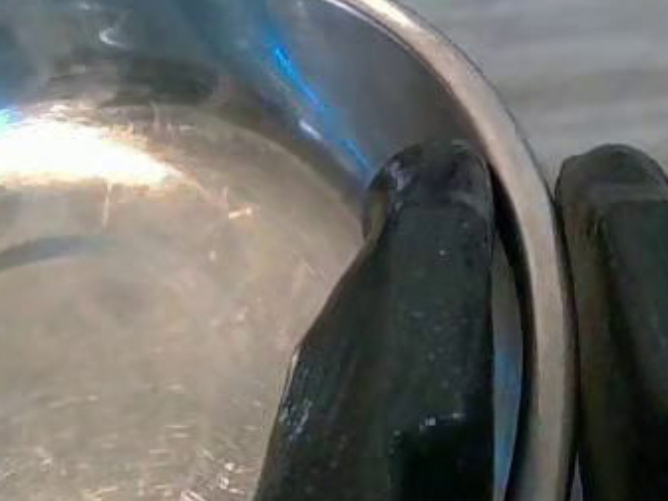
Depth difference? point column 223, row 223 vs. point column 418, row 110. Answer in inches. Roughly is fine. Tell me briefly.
by 1 inch
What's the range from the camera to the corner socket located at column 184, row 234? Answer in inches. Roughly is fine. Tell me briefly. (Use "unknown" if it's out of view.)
unknown
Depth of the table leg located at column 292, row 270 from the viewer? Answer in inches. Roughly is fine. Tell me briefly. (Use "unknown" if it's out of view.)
unknown
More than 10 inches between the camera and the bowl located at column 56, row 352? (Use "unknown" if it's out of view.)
No
